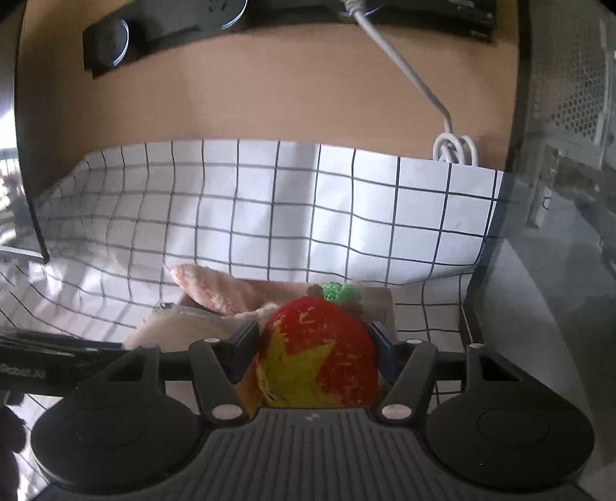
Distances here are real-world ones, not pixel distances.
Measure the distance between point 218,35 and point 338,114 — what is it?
5.87 inches

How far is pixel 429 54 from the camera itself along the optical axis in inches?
7.61

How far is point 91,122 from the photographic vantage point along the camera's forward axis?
28.1cm

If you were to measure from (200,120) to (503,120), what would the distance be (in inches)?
12.26

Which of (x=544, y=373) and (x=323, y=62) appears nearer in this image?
(x=544, y=373)

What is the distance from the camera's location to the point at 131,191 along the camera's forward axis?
31.8 centimetres

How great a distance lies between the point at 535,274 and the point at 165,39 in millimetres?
398

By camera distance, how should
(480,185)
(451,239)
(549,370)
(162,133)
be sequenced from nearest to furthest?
(549,370), (480,185), (451,239), (162,133)

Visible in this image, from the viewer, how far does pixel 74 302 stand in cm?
31.4

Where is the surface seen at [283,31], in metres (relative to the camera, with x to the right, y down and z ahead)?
(-0.027, -0.215, 0.202)

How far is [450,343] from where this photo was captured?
0.894 ft

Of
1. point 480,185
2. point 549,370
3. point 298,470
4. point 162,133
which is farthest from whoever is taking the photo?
point 162,133

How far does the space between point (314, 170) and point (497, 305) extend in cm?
21.4

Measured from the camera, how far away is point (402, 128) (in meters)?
0.24

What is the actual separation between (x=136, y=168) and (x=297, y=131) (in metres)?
0.22

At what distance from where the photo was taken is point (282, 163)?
0.28 meters

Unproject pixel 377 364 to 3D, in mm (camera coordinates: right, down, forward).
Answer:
(26, 41, 112)

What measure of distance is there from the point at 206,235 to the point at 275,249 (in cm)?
8.3

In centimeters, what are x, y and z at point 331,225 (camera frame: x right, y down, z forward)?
(1.9, -4.1, 29.0)

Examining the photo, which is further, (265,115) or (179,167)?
(179,167)

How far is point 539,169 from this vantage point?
148 millimetres

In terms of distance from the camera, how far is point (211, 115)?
26.4 cm

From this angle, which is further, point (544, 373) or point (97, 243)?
point (97, 243)
